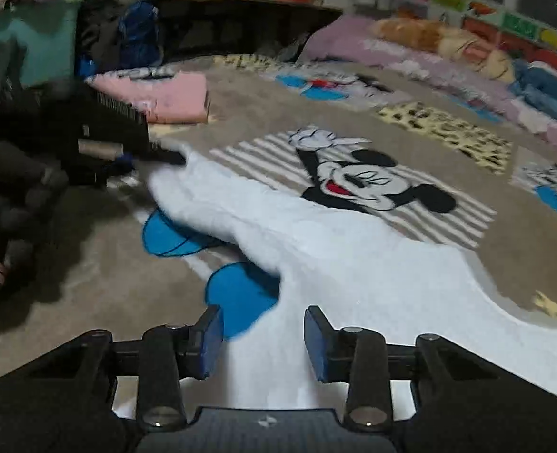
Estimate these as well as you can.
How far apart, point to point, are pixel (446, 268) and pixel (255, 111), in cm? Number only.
40.2

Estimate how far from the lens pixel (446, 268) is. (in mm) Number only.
247

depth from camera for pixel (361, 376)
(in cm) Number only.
7.3

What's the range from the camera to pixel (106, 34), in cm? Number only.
97.5

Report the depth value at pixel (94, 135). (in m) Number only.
0.237

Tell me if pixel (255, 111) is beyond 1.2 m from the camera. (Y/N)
N

